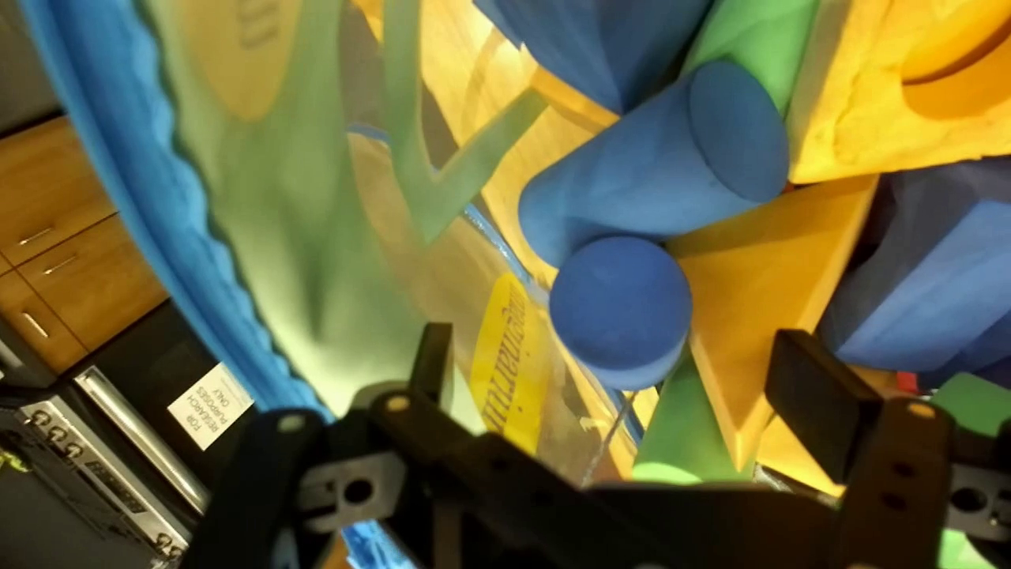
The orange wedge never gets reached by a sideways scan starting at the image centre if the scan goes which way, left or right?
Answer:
Left
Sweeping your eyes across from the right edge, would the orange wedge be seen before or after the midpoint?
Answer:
Before
